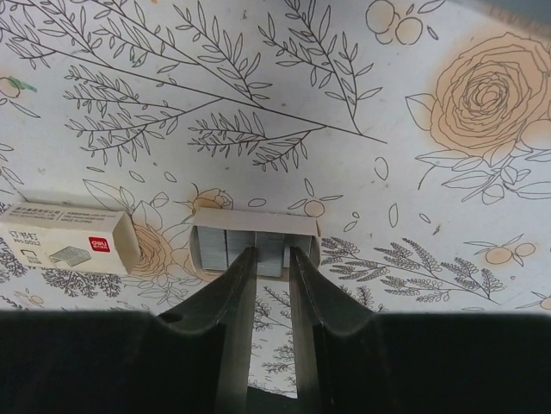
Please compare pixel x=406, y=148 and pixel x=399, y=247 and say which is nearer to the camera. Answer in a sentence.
From the camera's viewpoint, the closer of pixel x=406, y=148 and pixel x=399, y=247 is pixel x=406, y=148.
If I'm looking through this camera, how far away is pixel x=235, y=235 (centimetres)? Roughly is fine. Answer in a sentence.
From the viewpoint of this photo, pixel x=235, y=235 is 15 centimeters away.
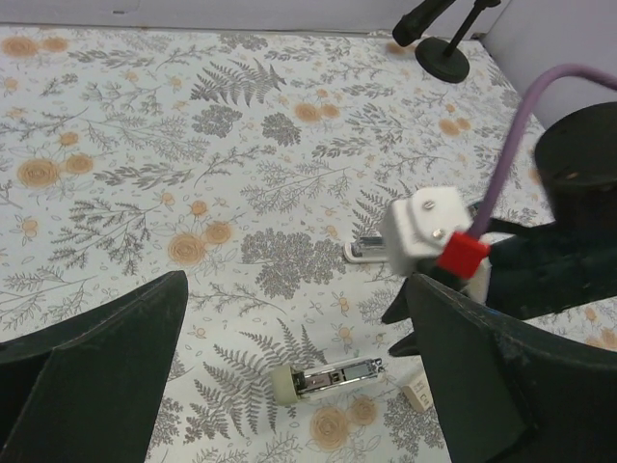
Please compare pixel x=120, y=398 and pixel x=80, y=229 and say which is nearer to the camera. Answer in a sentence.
From the camera's viewpoint, the closer of pixel x=120, y=398 and pixel x=80, y=229 is pixel x=120, y=398.
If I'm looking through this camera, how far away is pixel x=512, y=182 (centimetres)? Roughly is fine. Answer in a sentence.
From the viewpoint of this photo, pixel x=512, y=182 is 64 centimeters away.
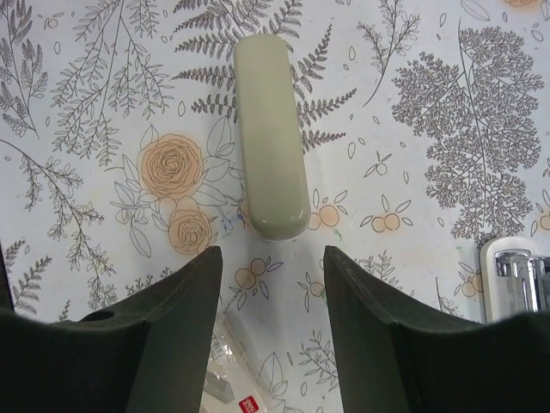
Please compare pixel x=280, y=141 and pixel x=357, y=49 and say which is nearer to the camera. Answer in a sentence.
From the camera's viewpoint, the closer of pixel x=280, y=141 and pixel x=357, y=49 is pixel x=280, y=141.
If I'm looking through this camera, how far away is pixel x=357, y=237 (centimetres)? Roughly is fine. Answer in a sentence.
From the viewpoint of this photo, pixel x=357, y=237 is 20 centimeters away.
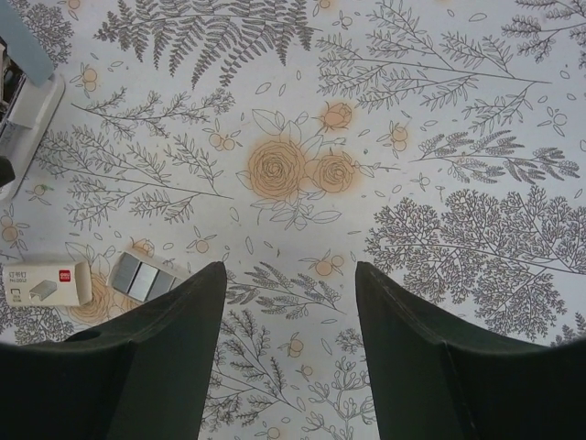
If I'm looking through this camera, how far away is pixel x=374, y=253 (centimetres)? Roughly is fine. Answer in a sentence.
From the viewpoint of this photo, pixel x=374, y=253 is 25 centimeters away.
